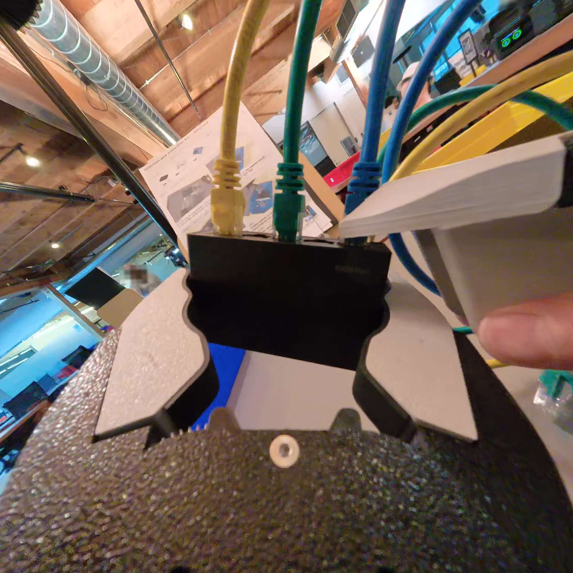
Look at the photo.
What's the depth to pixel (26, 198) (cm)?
Approximately 372.6 centimetres.
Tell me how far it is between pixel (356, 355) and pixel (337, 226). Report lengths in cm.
Approximately 41.0 centimetres.
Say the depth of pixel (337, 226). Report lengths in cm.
Approximately 48.0 centimetres.
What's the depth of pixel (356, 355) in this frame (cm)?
Approximately 10.5 centimetres.
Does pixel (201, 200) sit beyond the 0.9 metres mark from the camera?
Nope.
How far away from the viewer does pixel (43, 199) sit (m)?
Approximately 3.957 metres.
